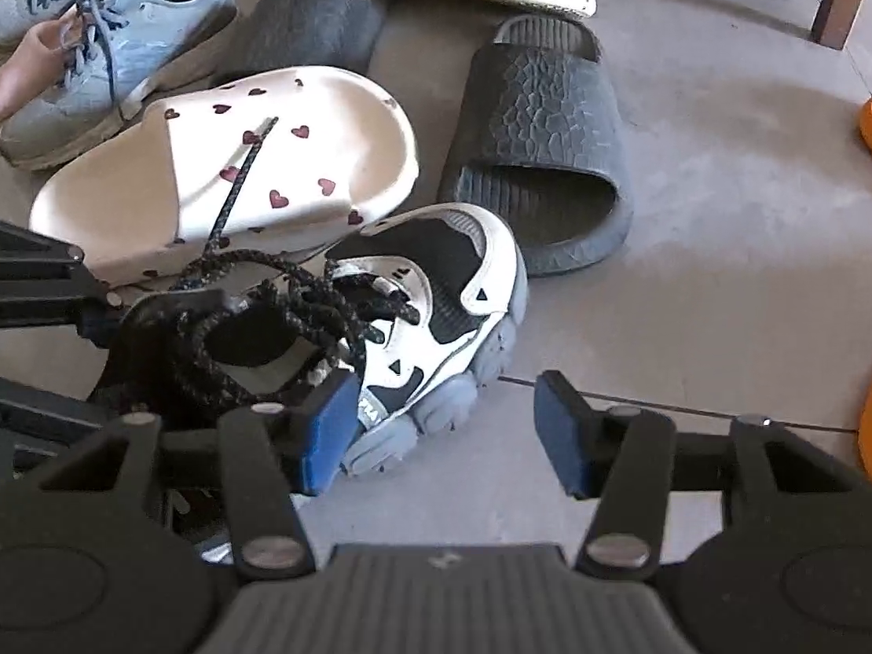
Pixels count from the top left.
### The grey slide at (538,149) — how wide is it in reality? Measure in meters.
about 0.104 m

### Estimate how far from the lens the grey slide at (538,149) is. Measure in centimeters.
about 31.3 cm

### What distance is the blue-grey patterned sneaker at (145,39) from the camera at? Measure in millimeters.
about 384 mm

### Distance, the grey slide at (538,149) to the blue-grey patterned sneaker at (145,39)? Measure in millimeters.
about 309 mm

